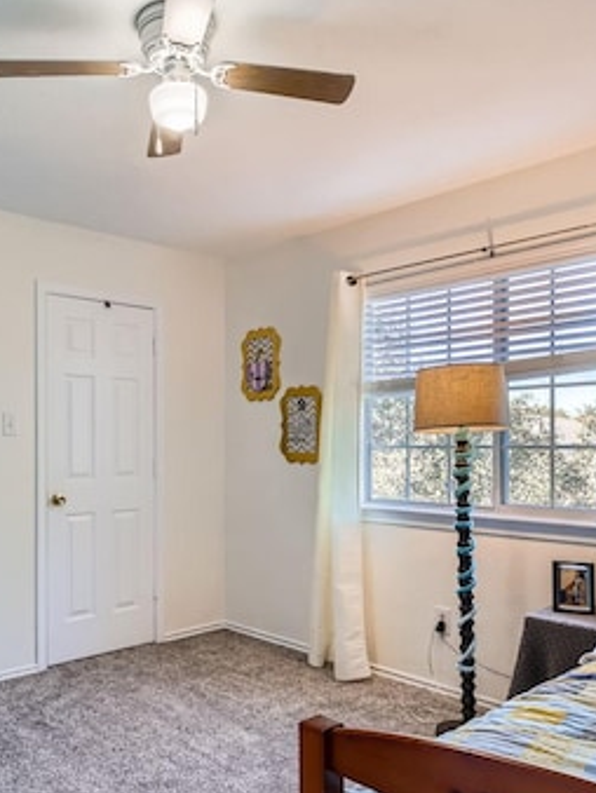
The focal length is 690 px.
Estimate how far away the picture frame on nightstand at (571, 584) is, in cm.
276.8
